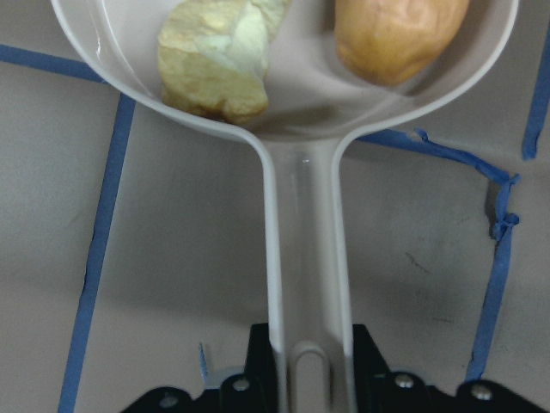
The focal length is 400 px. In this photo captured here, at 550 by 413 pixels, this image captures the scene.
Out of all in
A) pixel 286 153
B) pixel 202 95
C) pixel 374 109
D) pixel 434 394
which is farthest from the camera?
pixel 374 109

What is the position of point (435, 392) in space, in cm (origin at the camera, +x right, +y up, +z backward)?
(4.5, -5.2, -11.3)

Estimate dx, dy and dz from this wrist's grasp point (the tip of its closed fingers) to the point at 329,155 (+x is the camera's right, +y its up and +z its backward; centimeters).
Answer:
(0.9, 7.9, -0.6)

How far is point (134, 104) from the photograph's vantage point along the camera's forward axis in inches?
9.34

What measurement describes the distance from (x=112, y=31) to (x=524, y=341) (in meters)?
0.293

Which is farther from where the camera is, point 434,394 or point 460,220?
point 460,220

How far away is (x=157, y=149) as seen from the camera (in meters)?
0.237

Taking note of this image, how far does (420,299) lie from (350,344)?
0.109 metres

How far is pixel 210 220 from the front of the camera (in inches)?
9.34

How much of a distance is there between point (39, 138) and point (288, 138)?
14.9cm

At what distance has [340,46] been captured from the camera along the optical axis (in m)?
0.219

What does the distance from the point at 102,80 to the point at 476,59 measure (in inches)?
8.29

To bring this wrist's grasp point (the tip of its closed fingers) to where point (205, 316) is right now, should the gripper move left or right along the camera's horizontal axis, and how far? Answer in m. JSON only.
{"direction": "left", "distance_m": 0.055}

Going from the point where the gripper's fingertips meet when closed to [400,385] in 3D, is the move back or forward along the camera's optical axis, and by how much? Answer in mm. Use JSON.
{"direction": "back", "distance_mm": 50}

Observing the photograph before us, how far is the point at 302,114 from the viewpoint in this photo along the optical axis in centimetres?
23.7

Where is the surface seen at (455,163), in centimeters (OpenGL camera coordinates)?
(10.5, 2.6, -23.5)

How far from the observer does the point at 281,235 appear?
0.163 meters

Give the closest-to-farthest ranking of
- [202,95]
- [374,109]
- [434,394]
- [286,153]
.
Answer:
[434,394] < [286,153] < [202,95] < [374,109]

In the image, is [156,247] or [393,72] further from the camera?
[156,247]

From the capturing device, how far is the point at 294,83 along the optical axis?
236 millimetres

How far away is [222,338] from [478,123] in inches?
7.78

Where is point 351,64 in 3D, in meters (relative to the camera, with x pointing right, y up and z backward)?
(0.041, 0.080, -0.224)

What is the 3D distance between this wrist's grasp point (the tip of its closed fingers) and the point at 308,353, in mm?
11

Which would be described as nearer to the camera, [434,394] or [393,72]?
[434,394]

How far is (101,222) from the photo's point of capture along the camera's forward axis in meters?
0.238

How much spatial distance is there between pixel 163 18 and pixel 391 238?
176 mm

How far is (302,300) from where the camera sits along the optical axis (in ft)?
0.517
